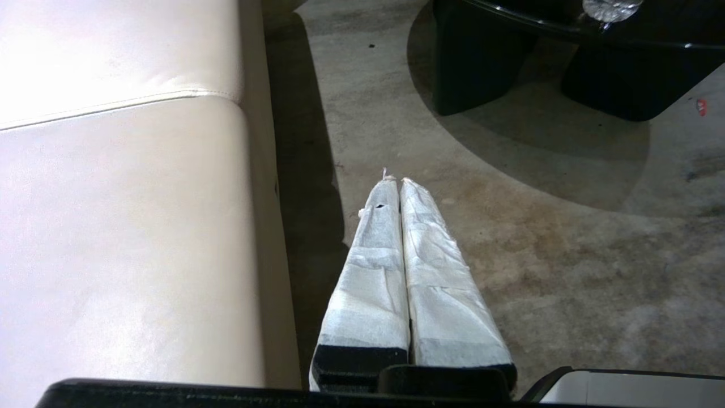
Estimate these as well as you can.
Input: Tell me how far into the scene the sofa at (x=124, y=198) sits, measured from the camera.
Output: 0.352 meters
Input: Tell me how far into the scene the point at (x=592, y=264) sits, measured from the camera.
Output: 0.767 meters
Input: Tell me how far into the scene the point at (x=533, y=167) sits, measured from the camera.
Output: 0.901 meters
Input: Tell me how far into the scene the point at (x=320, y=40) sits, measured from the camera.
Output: 1.190 meters
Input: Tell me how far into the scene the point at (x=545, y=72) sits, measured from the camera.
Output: 1.073 meters
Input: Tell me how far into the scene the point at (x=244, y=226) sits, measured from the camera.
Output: 0.344 meters
